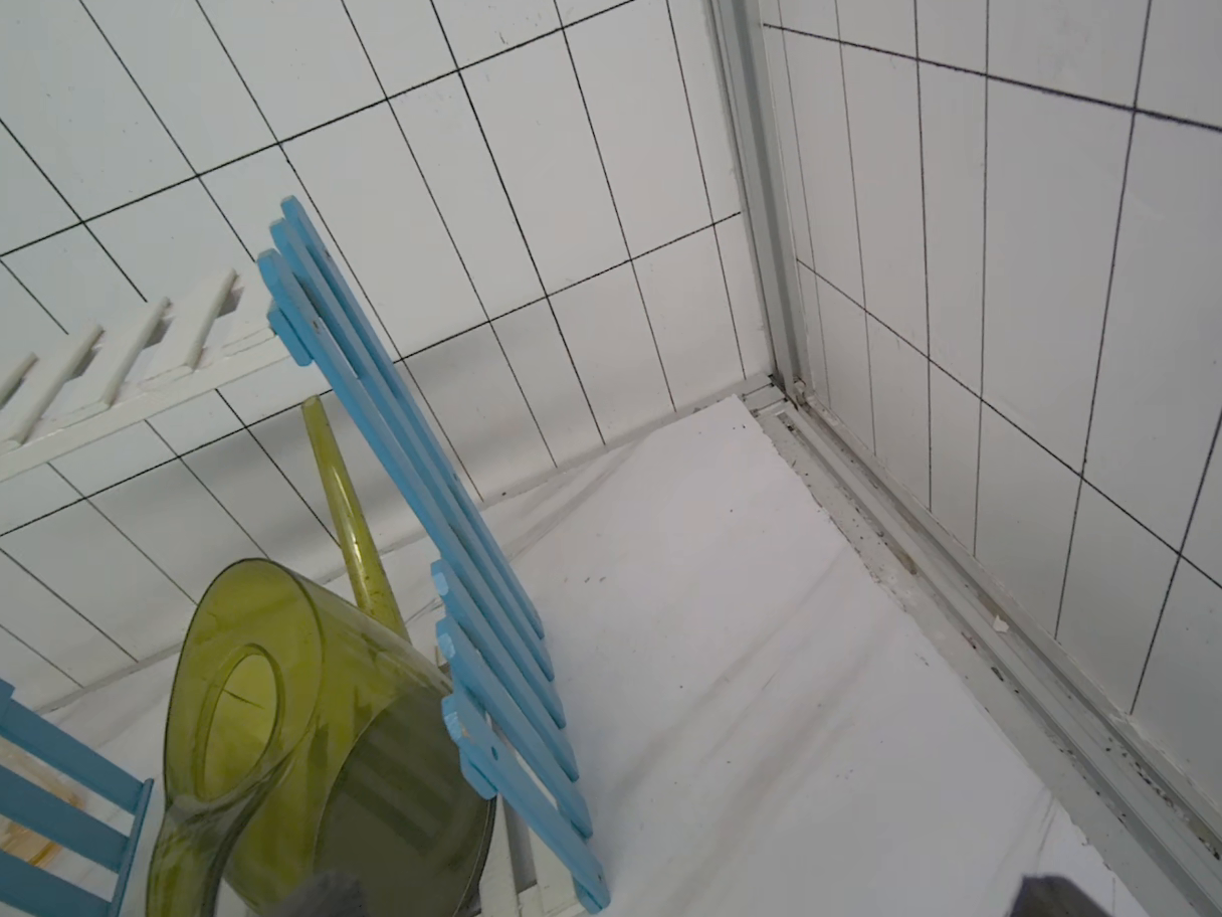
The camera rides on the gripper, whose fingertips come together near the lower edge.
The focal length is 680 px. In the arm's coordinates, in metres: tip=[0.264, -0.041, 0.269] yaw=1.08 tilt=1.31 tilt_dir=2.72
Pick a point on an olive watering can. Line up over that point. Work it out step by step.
Olive watering can: pixel (317, 778)
Where the gripper would land: below the picture
Error right in the picture ≈ -0.194 m
Error up in the picture ≈ 0.106 m
Picture right, in the arm's axes = (cos(yaw), sin(yaw)) = (cos(1.08), sin(1.08)) = (0.471, 0.882)
Picture up, in the arm's axes = (-sin(yaw), cos(yaw)) = (-0.882, 0.471)
Move = error right · picture right + error up · picture up = -0.194 · (0.471, 0.882) + 0.106 · (-0.882, 0.471) = (-0.185, -0.121) m
Target = tip + move = (0.264, -0.041) + (-0.185, -0.121) = (0.079, -0.162) m
Distance to move = √((-0.185)² + (-0.121)²) = 0.221 m
Lined up already (within 0.02 m)? 0.221 ≥ 0.02, so no
